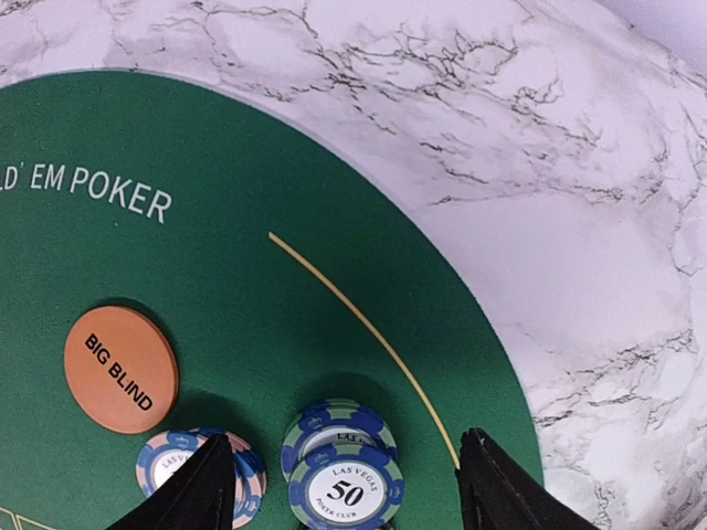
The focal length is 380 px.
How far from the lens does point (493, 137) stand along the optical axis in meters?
0.139

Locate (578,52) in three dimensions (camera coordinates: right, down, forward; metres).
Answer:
(0.117, -0.105, 0.146)

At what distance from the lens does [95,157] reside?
0.405 ft

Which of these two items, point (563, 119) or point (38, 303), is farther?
point (563, 119)

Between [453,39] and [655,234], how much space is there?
0.136 m

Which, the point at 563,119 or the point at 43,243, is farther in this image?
the point at 563,119

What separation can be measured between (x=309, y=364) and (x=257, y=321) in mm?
23

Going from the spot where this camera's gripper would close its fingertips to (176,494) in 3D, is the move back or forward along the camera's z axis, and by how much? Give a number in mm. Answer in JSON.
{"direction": "back", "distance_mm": 31}

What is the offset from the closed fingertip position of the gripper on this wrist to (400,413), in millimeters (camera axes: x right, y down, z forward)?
(19, 3, 36)

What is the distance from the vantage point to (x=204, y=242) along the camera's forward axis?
0.126 meters

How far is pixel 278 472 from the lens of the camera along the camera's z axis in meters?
0.125

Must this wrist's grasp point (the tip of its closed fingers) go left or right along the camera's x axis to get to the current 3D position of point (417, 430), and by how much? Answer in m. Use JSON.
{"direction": "right", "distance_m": 0.026}

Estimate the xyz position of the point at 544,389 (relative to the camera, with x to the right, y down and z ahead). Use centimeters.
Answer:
(8.3, 5.2, 13.7)

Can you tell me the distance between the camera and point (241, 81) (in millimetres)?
131

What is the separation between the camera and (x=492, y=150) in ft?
0.455

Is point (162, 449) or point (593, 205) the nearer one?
point (162, 449)

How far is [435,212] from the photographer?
0.444 ft

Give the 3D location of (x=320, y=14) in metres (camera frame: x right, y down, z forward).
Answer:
(-0.010, -0.102, 0.135)

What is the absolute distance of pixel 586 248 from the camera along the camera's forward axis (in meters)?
0.141

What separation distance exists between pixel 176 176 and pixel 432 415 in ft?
0.419

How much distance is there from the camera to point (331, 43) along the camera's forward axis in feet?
0.442

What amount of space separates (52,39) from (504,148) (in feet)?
0.706

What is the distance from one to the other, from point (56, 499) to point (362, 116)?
0.214 metres

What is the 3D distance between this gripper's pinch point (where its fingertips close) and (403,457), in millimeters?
46

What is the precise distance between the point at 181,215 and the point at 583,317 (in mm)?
165
